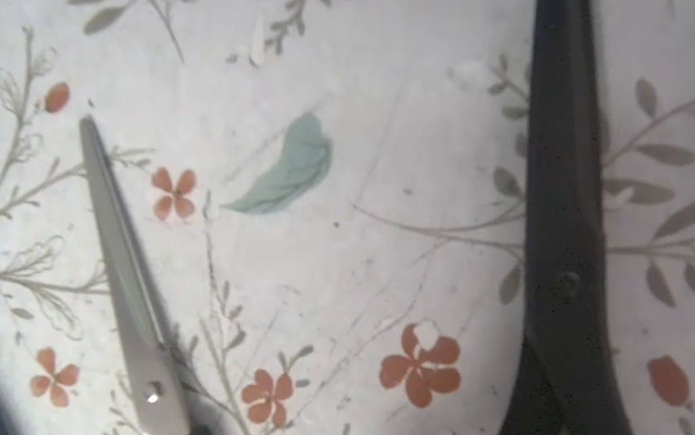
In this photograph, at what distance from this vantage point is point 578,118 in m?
0.110

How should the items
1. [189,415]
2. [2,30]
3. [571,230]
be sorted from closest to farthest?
[571,230]
[189,415]
[2,30]

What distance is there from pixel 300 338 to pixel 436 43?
0.066 m

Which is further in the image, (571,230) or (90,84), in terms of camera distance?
(90,84)

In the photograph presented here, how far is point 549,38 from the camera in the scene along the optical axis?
4.48 inches

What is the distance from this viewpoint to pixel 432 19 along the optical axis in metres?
0.123

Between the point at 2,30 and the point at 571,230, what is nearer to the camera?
the point at 571,230

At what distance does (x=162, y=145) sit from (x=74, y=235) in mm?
32

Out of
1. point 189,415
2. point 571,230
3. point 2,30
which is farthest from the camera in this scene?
point 2,30

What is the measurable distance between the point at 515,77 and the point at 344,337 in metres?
0.062

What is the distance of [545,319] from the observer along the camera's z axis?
0.103 metres

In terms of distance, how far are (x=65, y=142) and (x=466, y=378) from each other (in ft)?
0.367

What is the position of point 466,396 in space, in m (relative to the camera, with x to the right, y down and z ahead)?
(0.026, 0.036, 0.113)

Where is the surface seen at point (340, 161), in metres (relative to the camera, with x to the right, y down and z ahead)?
(-0.002, -0.011, 0.125)

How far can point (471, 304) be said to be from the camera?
0.378 feet

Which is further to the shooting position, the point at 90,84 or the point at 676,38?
the point at 90,84

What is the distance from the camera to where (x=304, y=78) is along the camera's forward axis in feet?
0.423

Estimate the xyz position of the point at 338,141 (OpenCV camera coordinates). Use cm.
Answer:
(-0.2, -1.5, 12.5)

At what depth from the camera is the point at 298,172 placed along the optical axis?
0.417 ft

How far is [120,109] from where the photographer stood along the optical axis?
0.140m

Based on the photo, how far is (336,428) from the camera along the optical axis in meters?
0.119

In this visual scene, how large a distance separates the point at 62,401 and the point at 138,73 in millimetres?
79
